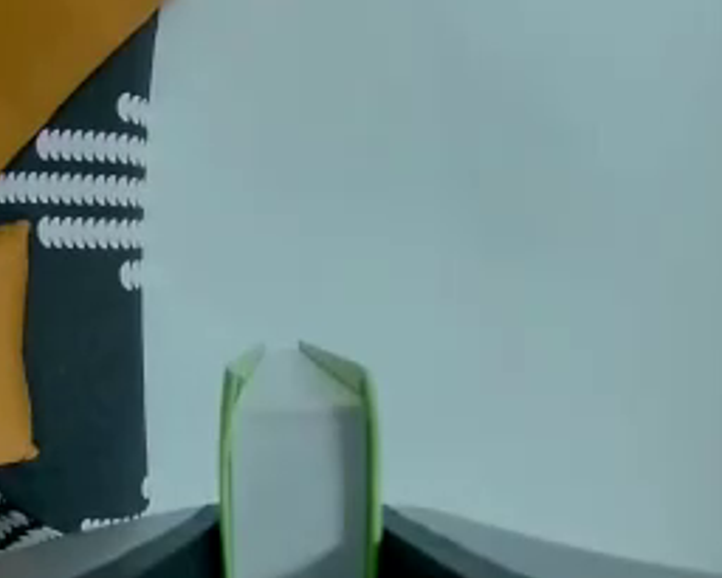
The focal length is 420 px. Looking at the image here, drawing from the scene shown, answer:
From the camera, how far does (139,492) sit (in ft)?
2.215

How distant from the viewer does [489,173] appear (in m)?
0.716

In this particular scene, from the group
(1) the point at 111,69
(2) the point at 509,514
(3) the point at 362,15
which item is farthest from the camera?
(2) the point at 509,514

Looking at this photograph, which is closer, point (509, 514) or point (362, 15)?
point (362, 15)

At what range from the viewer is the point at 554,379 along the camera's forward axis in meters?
0.777

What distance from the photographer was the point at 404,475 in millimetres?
762

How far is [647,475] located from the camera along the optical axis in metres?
0.836

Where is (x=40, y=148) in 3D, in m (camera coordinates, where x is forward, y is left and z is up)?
(0.524, 0.480, 0.224)

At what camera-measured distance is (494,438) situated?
77.6 cm

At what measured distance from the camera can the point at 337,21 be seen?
651 mm

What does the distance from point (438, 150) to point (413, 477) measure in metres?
0.590

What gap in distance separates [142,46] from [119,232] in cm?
31.2

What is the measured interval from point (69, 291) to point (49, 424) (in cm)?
22.9

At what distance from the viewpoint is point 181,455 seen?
27.78 inches

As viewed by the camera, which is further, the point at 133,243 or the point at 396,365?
the point at 396,365

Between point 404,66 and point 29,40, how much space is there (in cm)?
56.1

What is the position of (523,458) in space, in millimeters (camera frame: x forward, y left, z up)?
(789, -324, -327)

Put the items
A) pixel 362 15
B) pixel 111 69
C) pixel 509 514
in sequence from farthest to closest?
pixel 509 514, pixel 362 15, pixel 111 69

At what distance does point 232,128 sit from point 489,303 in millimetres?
526

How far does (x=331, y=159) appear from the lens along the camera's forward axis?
67.8cm

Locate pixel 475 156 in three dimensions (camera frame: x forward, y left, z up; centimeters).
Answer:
(70.9, -19.6, 22.4)

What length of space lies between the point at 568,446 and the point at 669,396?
0.870 ft
